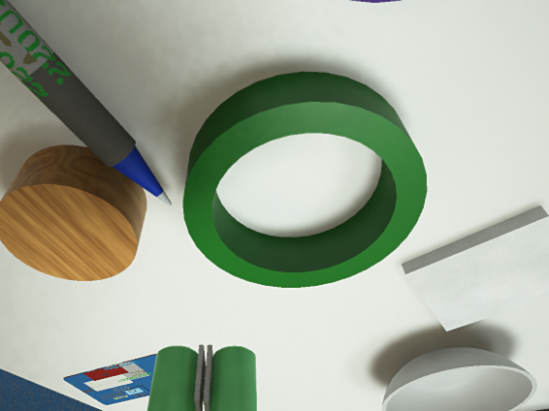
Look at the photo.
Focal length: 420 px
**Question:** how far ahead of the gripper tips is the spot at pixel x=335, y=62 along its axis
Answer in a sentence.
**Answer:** It's 8.7 cm.

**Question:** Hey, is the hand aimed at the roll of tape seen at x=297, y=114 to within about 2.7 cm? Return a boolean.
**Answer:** False

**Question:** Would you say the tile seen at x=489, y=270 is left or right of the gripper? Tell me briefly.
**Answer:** Confirmed: right.

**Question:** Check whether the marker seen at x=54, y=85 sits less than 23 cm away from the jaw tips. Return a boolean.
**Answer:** True

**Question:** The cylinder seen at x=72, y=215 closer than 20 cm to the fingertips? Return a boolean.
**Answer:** True

